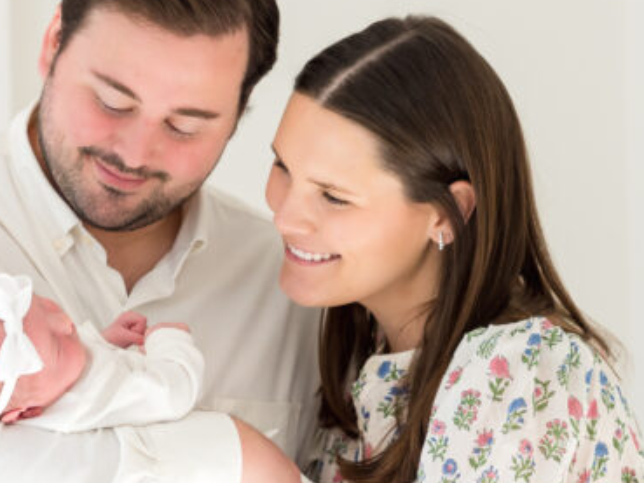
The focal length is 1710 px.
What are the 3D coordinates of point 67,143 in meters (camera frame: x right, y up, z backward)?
(-0.25, 0.09, -1.64)

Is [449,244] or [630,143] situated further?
[630,143]

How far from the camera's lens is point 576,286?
330 cm

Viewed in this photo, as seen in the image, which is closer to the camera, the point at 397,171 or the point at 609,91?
the point at 397,171

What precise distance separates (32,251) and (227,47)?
0.27 metres

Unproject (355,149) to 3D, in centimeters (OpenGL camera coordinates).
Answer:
(3, 9, -168)

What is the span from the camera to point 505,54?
126 inches

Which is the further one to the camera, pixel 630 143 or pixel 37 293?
pixel 630 143

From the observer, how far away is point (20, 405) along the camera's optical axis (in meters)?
1.41

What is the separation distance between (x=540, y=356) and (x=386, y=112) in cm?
28

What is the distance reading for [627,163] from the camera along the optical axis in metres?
3.38

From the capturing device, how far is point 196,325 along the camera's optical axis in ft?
5.78

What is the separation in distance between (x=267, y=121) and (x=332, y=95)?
3.58 ft

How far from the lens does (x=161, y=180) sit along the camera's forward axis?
1658 millimetres

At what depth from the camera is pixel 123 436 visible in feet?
4.77

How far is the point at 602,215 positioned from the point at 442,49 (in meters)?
1.70

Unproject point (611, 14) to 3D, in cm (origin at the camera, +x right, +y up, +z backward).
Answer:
(55, 43, -335)

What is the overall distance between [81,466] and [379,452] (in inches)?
15.6

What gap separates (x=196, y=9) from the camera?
163 cm

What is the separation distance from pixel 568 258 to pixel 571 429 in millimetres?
1719

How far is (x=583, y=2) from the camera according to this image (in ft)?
10.8
